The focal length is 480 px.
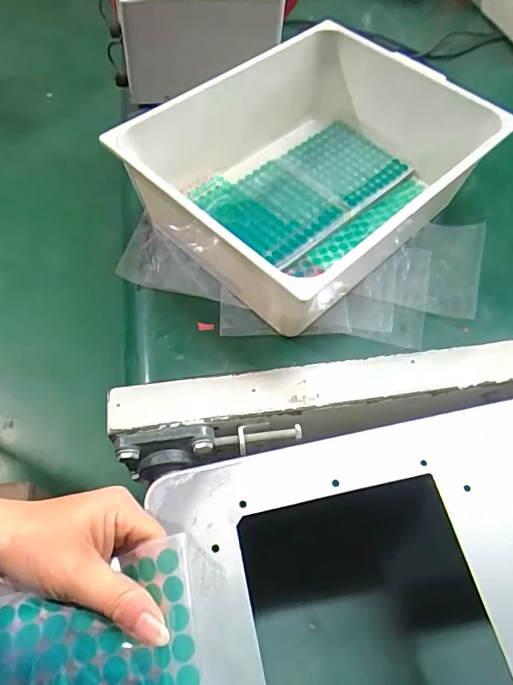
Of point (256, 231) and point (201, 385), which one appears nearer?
point (201, 385)

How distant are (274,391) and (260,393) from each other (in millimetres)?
14

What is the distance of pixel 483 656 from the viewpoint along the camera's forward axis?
36.4 cm

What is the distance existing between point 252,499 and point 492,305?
0.39 m

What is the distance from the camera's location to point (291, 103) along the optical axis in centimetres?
66.9

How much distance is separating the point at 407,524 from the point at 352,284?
255mm

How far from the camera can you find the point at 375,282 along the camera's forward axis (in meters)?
0.54

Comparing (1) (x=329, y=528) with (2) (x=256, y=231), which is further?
(2) (x=256, y=231)

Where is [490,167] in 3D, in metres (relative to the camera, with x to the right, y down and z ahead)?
(0.304, -0.227, 0.622)

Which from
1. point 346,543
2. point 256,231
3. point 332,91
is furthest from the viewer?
point 332,91

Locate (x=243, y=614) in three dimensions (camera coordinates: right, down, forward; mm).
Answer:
(-8, 155, 272)

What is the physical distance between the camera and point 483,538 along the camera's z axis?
291 mm

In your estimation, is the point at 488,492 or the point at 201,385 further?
the point at 201,385

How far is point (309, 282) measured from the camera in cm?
39.1

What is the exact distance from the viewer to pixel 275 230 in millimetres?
555

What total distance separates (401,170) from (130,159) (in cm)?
36.3

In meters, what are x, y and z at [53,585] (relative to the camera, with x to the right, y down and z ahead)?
(-0.099, 0.118, 0.233)

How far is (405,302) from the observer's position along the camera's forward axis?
0.52 metres

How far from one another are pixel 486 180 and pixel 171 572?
60.2cm

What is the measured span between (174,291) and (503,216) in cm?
42.0

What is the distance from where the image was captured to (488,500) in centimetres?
30.0

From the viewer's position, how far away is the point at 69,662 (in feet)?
0.74

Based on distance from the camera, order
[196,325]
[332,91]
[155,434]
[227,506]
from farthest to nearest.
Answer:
[332,91]
[196,325]
[155,434]
[227,506]
